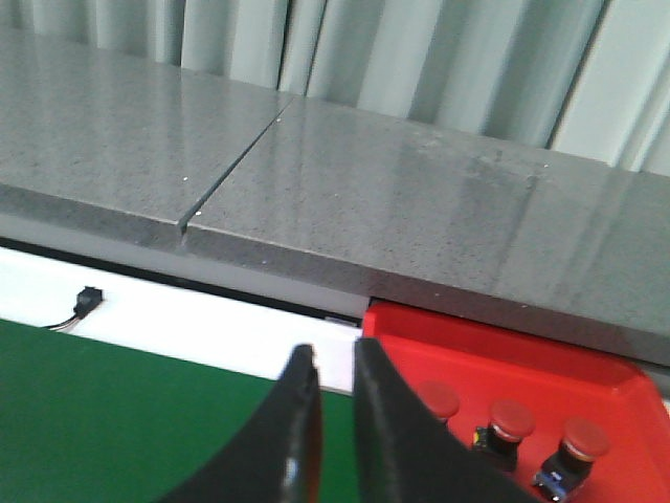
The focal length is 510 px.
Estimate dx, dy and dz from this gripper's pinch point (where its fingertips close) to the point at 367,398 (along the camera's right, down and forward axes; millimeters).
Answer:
(4, -1, -18)

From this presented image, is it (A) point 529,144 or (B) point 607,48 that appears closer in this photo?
(B) point 607,48

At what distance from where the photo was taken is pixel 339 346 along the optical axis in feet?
1.926

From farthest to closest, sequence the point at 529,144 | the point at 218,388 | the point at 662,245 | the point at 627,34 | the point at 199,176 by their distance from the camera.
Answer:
the point at 529,144 > the point at 627,34 > the point at 662,245 > the point at 199,176 > the point at 218,388

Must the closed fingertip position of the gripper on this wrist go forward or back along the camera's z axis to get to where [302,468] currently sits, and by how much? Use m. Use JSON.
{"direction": "back", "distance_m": 0.025}

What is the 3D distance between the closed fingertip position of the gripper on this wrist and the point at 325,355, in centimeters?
46.4

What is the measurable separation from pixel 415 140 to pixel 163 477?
0.790m

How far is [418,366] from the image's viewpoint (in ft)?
1.894

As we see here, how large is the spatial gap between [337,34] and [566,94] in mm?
499

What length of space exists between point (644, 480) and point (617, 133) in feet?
2.644

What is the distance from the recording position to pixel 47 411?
37.1cm

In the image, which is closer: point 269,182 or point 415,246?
point 415,246

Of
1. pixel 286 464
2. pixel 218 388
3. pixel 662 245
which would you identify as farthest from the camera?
pixel 662 245

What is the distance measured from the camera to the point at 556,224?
0.764m

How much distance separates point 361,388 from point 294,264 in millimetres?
472

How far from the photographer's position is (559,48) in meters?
1.049

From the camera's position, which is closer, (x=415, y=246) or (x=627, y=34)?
(x=415, y=246)

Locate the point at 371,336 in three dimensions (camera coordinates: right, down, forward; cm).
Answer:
(4.3, 10.7, 56.4)

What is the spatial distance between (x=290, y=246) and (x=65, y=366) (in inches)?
9.70

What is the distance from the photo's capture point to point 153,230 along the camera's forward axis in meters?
0.575

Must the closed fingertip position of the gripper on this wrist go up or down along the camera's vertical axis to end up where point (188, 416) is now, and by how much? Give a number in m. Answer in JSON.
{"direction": "down", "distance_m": 0.101}

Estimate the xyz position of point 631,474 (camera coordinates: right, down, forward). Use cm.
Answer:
(29.1, 22.8, 50.4)

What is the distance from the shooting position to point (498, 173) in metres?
0.918

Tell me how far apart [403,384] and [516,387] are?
542mm

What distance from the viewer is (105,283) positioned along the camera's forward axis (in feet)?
1.989

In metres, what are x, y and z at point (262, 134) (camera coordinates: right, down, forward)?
(-0.116, -0.174, 0.861)

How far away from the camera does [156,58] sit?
1.146m
